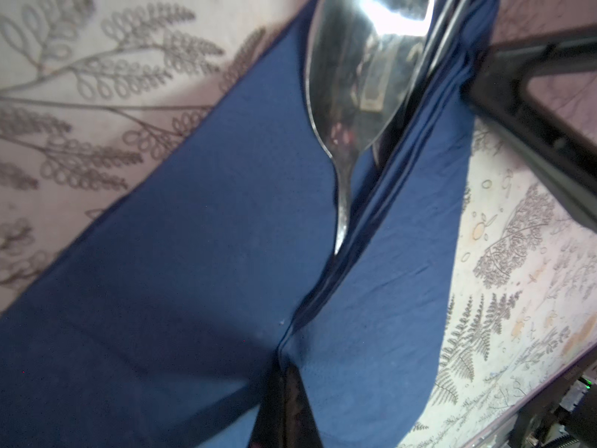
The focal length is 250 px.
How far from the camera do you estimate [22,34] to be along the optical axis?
0.044 meters

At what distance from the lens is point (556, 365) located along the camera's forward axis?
284mm

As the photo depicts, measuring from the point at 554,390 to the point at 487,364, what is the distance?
19.1cm

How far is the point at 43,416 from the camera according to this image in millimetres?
56

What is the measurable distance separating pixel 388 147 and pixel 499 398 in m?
0.267

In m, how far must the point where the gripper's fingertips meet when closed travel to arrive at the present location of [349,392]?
0.040

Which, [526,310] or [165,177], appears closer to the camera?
[165,177]

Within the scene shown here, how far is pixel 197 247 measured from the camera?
6.6 cm

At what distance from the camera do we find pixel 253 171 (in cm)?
6.8

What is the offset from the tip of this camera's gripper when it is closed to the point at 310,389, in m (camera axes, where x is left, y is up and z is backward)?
(-0.010, -0.008, -0.008)

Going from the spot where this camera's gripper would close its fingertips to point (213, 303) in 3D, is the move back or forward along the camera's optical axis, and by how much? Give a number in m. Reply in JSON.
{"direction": "back", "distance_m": 0.020}

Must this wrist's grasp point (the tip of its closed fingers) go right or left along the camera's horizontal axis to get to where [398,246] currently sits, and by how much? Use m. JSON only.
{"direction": "right", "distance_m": 0.045}

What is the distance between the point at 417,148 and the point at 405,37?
0.033 m

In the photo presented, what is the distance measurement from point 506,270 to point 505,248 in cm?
1.8

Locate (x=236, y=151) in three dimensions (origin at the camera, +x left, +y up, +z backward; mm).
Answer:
(16, 17, -65)

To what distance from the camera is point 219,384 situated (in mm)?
79

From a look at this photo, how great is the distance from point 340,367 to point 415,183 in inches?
2.99

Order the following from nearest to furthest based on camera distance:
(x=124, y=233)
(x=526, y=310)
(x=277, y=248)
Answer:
1. (x=124, y=233)
2. (x=277, y=248)
3. (x=526, y=310)

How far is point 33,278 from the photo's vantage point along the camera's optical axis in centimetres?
5.2

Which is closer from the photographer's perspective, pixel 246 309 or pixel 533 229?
pixel 246 309

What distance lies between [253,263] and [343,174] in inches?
1.49

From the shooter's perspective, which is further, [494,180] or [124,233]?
[494,180]

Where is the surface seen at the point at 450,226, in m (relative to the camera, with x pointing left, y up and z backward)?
(-0.068, -0.002, -0.117)

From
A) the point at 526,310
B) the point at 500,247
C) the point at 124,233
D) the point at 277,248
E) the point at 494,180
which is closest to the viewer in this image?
the point at 124,233

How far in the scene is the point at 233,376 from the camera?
8.1 cm

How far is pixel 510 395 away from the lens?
24.1cm

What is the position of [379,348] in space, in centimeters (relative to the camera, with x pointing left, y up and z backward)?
(-3.7, -5.4, -11.5)
